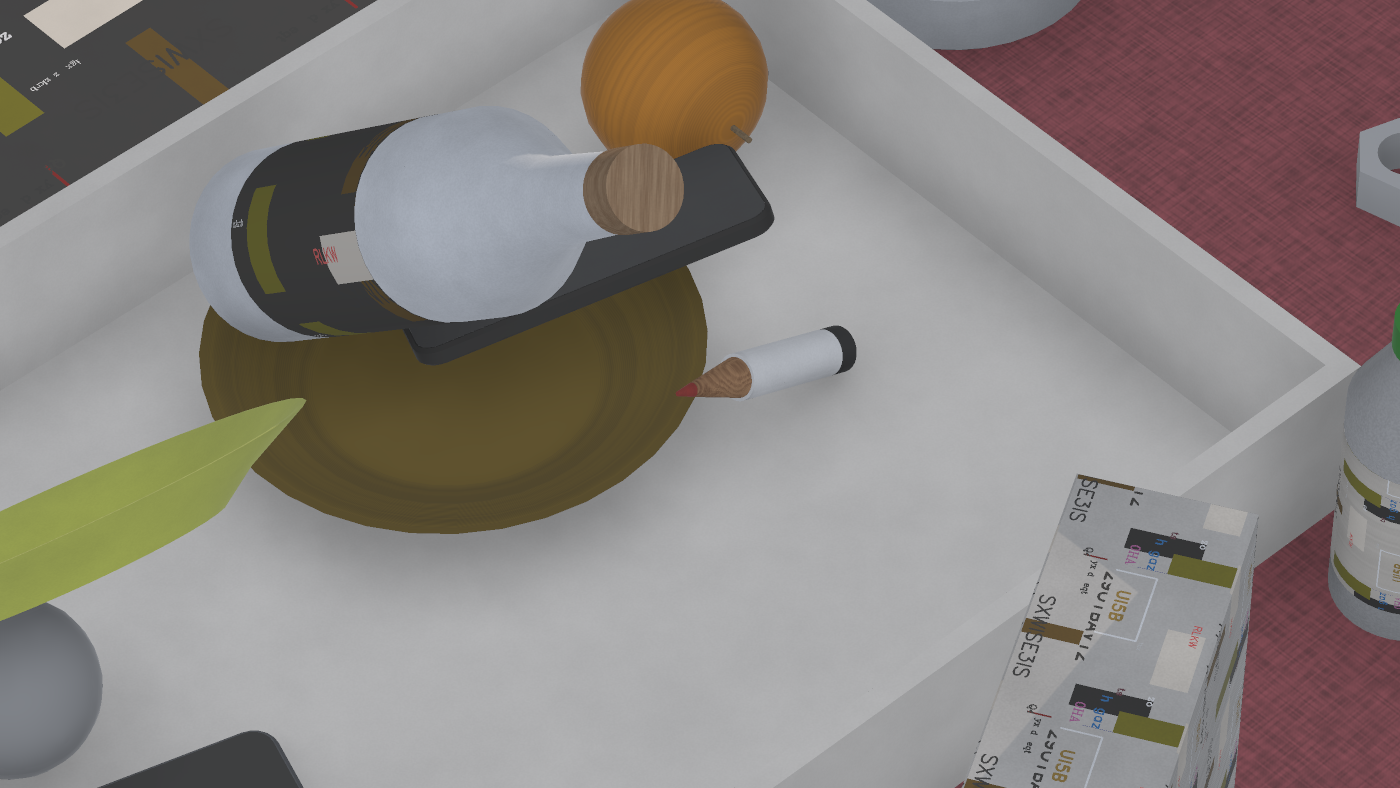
What distance is the bottle at (414, 223) from the camera at? [metres]
Answer: 1.84
What distance separates the marker at (777, 365) from the bottle at (414, 223)? [metres]
Answer: 0.20
What's the depth to the marker at (777, 365)? [metres]
Answer: 1.98
Is pixel (692, 369) at a shallower depth than pixel (1215, 567)?
Answer: nope
Distance from pixel (1215, 567) to pixel (580, 78)? [metres]
Answer: 0.53
camera to pixel (145, 730) distance pls
[metres]
Answer: 1.91
What's the distance to pixel (87, 607) from the camera position? [metres]
Answer: 1.95
how far apart pixel (145, 730) and pixel (87, 607)
[metres]
Answer: 0.06
